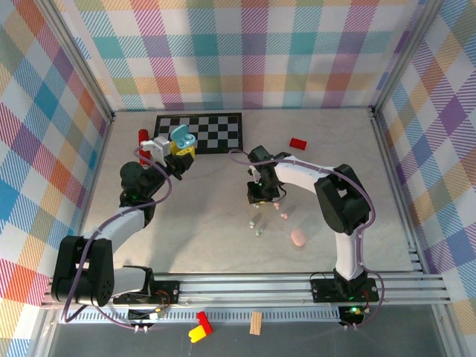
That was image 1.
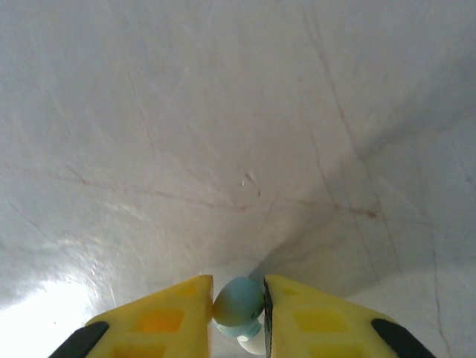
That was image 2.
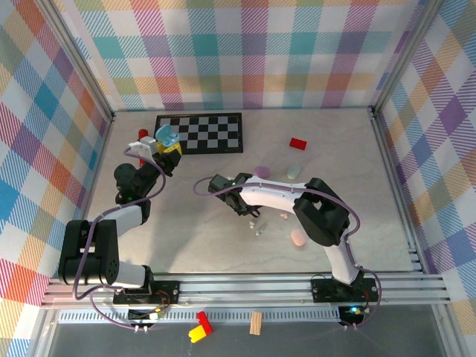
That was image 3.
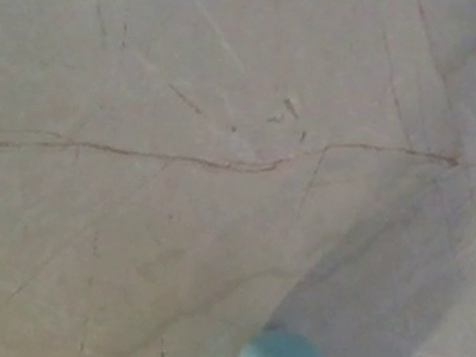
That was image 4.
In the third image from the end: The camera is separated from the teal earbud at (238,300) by 9.0 centimetres.
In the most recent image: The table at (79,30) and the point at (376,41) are 5.0 centimetres apart.
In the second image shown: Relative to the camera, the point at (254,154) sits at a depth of 8.2 centimetres.
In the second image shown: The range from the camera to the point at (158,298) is 7.4 centimetres.
